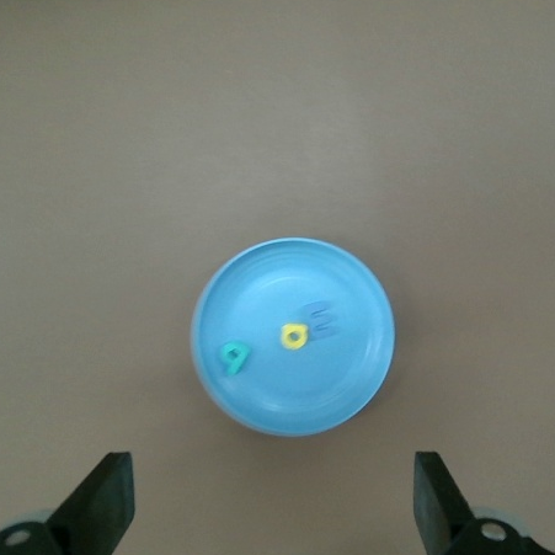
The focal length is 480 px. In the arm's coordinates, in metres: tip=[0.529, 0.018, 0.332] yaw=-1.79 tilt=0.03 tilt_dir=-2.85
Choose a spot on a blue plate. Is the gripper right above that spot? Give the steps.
Blue plate: pixel (294, 323)
Spot straight below the gripper: (291, 307)
Gap right in the image ≈ 0.004 m
Gap up in the image ≈ -0.017 m
Image right, in the arm's axes = (cos(yaw), sin(yaw)) = (cos(-1.79), sin(-1.79)) = (-0.217, -0.976)
Image up, in the arm's axes = (-sin(yaw), cos(yaw)) = (0.976, -0.217)
Move = gap right × image right + gap up × image up = 0.004 × (-0.217, -0.976) + (-0.017) × (0.976, -0.217) = (-0.017, 0.000) m
Target = tip + move = (0.529, 0.018) + (-0.017, 0.000) = (0.512, 0.018) m
Distance to move = √((-0.017)² + 0.000²) = 0.017 m
Lined up (within 0.02 m)? 0.017 < 0.02, so yes
